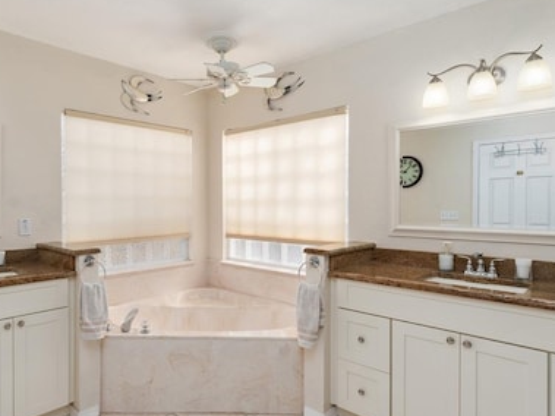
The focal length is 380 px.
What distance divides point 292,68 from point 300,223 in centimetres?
129

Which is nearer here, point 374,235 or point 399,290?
point 399,290

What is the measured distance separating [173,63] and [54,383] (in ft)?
8.08

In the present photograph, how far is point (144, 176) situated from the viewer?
10.6 ft

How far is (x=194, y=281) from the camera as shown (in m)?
3.61

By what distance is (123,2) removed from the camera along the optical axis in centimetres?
205

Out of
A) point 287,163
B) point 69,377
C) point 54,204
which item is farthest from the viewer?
point 287,163

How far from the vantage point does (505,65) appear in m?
2.42

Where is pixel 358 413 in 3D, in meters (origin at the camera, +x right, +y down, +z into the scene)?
(0.44, 1.21, 2.32)

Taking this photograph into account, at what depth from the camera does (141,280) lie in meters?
3.15

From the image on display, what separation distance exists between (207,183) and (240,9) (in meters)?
1.89

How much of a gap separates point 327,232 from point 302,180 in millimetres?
469

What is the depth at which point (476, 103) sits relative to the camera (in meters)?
2.51

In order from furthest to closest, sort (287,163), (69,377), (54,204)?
(287,163), (54,204), (69,377)

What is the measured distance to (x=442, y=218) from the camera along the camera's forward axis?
2.60 meters

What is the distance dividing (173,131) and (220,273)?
1444 millimetres

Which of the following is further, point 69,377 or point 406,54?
point 406,54

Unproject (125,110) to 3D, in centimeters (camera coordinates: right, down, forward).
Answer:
(-131, -83, 303)

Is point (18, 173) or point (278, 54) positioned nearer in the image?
point (18, 173)

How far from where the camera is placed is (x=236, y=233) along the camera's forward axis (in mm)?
3571

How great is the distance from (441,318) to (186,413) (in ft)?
5.33

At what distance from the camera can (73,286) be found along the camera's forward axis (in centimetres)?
215

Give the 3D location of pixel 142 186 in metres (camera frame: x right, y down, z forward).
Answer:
(-1.22, -0.19, 3.22)
